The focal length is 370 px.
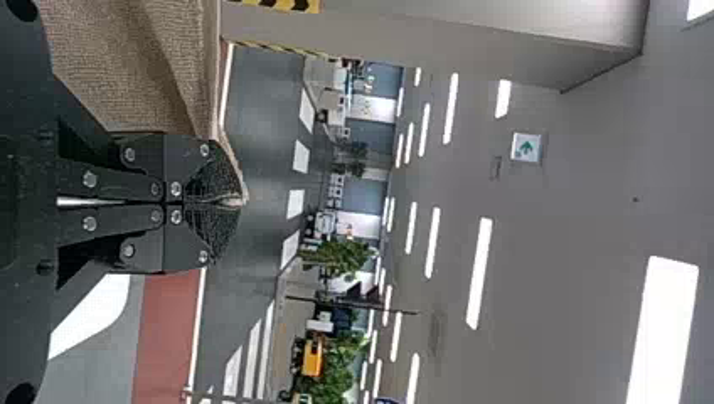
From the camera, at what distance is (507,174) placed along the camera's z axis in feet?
12.410

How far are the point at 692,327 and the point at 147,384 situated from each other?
3.126 meters

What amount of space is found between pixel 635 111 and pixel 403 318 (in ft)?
22.739

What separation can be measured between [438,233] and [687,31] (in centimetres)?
469.0

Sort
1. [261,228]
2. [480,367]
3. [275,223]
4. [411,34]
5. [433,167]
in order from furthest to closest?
1. [433,167]
2. [275,223]
3. [261,228]
4. [480,367]
5. [411,34]

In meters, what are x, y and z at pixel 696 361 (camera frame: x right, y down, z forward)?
(1.416, 0.682, 1.544)

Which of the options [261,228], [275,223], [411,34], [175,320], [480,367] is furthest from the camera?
[275,223]

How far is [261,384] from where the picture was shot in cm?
588.2

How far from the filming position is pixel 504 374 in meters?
3.263

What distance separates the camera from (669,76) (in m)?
1.886

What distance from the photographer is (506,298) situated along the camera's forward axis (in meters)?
3.439

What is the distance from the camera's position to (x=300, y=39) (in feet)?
8.441

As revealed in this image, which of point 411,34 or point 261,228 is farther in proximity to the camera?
point 261,228

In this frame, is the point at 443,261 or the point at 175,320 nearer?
the point at 175,320

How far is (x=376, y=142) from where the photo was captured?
38.708ft

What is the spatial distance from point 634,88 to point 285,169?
15.425 feet

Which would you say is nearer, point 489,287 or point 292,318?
point 489,287

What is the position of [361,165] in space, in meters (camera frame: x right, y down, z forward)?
(-0.042, -1.126, 11.897)

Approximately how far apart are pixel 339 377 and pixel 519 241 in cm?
837.1

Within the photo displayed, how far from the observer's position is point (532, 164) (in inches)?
128.00

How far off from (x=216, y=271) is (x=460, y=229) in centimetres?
322.6

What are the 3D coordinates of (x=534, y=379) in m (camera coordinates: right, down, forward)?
(1.310, 1.365, 2.761)

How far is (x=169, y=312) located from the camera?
2668 millimetres
